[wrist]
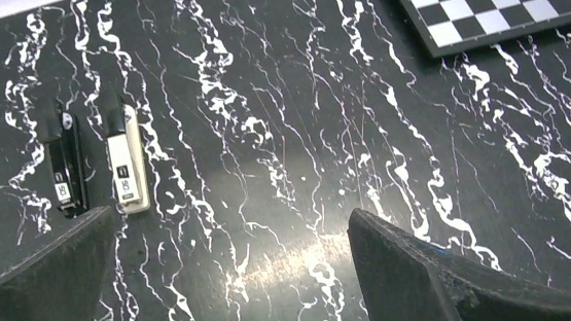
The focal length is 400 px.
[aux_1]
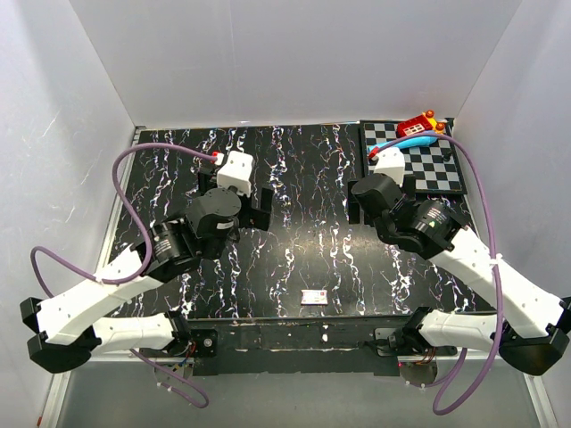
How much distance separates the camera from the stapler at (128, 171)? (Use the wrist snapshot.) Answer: around 0.471 m
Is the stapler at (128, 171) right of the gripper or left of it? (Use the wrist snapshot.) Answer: left
